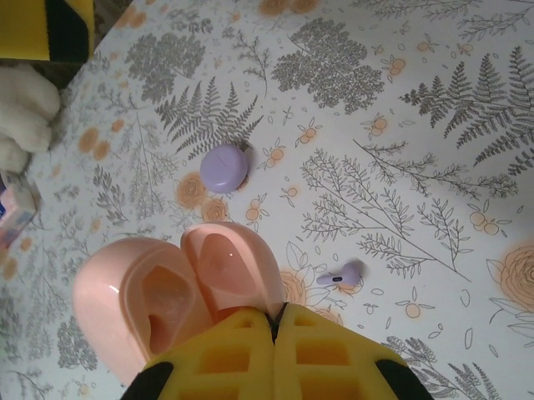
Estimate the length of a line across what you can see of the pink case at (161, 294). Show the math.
Actual size ≈ 4.9 cm
Opposite edges: (82, 331), (266, 246)
Apparent size = √((266 − 82)² + (331 − 246)²) = 203 px
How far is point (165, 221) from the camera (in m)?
0.34
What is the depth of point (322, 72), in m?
0.32
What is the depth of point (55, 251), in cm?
40.5
